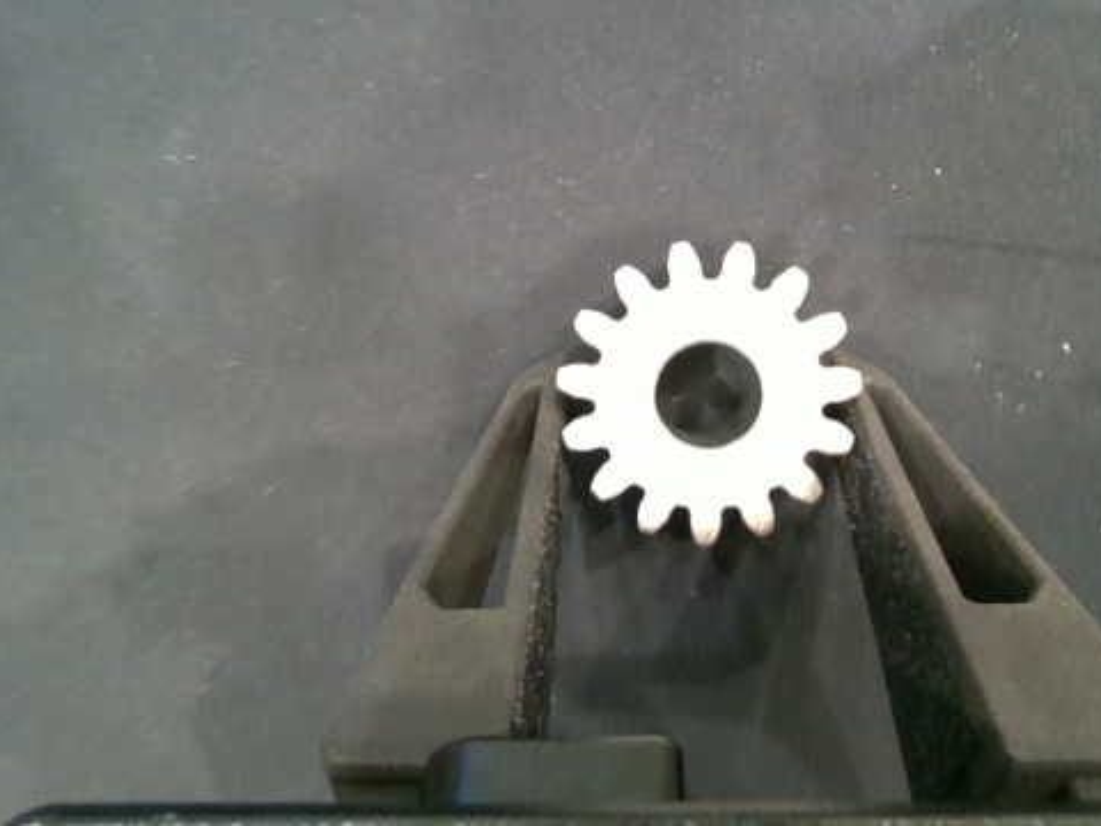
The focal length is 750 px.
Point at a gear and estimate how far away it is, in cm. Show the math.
Location: (705, 310)
Edges: (572, 394), (854, 394)
Size in pixels = 854 - 572 = 282 px
Actual size ~ 4.0 cm
Depth = focal length * actual size / size in pixels = 750 * 4.0 / 282 = 10.6 cm
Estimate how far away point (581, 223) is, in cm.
12.9
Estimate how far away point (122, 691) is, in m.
0.140
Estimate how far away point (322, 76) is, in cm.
13.0
